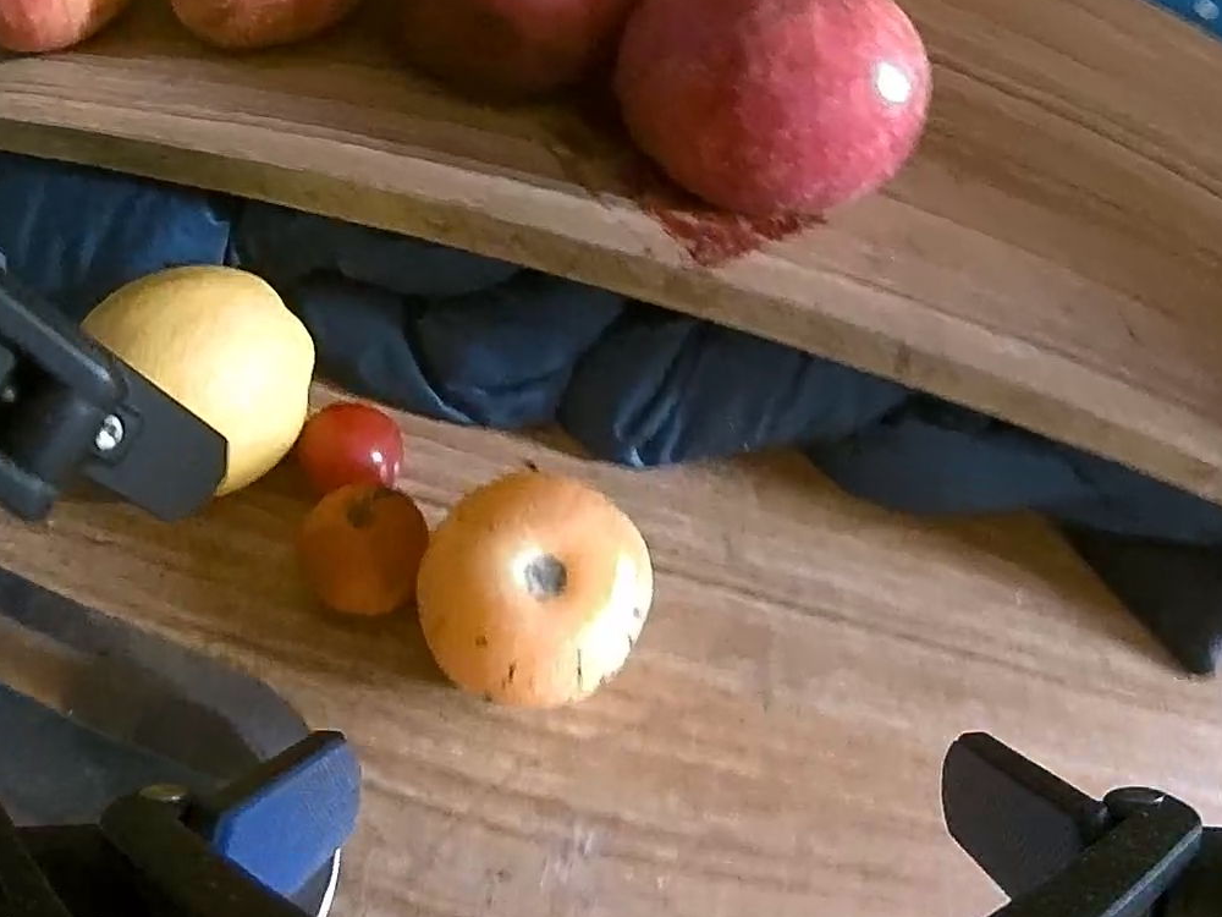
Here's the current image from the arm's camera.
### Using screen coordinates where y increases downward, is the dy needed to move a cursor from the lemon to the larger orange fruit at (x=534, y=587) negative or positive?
positive

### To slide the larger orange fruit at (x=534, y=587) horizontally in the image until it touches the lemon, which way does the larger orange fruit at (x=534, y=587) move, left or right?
left

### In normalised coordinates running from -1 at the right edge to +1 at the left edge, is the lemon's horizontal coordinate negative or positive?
positive

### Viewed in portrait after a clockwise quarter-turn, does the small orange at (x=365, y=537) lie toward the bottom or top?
top

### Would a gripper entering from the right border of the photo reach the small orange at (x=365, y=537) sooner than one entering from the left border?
no

